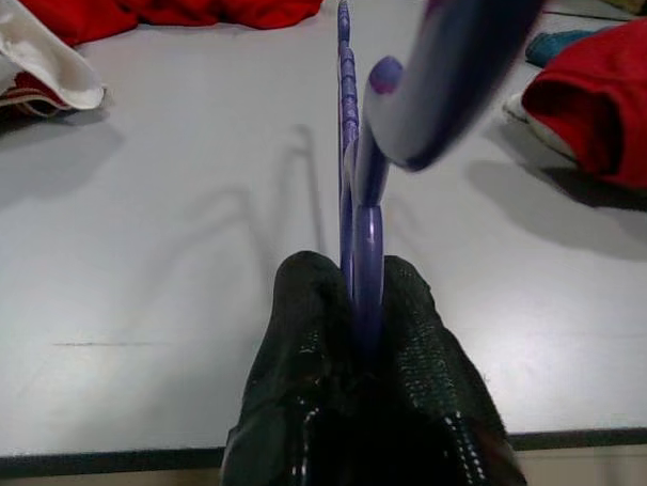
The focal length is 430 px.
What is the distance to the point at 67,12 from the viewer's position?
37.8 centimetres

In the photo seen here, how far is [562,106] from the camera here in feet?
0.961

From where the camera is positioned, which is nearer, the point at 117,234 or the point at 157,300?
the point at 157,300

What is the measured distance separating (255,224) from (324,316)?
170mm

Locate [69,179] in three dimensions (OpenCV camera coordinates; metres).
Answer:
(-0.141, -0.035, 0.242)

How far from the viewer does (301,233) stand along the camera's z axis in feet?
0.766

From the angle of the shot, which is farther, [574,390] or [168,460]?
[574,390]

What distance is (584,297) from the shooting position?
0.741 ft

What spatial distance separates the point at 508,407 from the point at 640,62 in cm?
24.0

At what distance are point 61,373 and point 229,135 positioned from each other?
189mm

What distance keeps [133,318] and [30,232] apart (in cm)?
7.8

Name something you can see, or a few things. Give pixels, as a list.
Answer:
- purple hanger (353, 200)

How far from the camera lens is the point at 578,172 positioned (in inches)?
12.90

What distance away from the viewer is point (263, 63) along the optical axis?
16.04 inches

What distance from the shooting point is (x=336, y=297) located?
0.074m

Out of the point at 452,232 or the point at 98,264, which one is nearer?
the point at 98,264

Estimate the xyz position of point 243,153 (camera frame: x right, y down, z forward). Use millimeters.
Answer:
(-52, -58, 284)

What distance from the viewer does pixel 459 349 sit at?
0.066 m
